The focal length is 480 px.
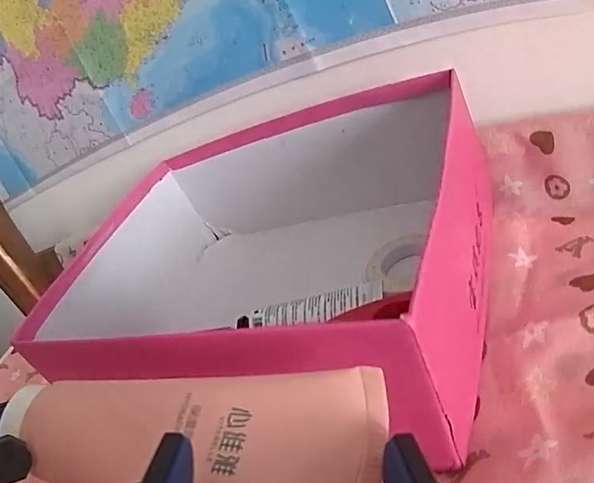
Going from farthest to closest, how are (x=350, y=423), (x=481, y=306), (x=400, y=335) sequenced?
(x=481, y=306), (x=400, y=335), (x=350, y=423)

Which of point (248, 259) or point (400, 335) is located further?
point (248, 259)

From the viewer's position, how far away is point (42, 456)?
0.15 meters

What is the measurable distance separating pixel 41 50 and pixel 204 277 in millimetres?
336

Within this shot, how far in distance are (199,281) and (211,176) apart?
102 millimetres

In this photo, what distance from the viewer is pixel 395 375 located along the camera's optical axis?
0.545ft

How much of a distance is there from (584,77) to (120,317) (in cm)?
42.6

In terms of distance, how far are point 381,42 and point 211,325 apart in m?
0.27

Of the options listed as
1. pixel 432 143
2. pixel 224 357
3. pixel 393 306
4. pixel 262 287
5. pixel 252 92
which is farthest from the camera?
pixel 252 92

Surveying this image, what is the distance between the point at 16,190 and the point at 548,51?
0.71 metres

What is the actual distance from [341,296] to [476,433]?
0.488ft

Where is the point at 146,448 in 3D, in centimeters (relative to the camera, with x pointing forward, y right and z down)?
(13.2, -4.6, 6.2)

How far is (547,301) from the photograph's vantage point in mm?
256

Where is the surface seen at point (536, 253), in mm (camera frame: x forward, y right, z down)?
(300, 163, 3)

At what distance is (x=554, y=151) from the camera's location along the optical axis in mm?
321

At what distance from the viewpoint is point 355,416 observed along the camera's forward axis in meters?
0.12

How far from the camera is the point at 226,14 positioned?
38.9cm

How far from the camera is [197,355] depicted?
0.671ft

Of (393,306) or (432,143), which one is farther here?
(432,143)

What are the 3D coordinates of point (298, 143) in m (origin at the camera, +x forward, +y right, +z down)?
(0.400, 0.001, -0.082)

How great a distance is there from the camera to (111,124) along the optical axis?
0.51 meters

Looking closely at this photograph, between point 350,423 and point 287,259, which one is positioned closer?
point 350,423

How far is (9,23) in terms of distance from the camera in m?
0.47
